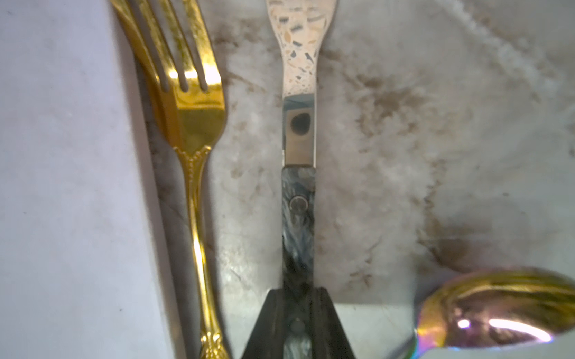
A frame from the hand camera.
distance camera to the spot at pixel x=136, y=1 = 76 mm.
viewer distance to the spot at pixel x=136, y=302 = 106 mm.
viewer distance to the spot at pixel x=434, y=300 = 88 mm.
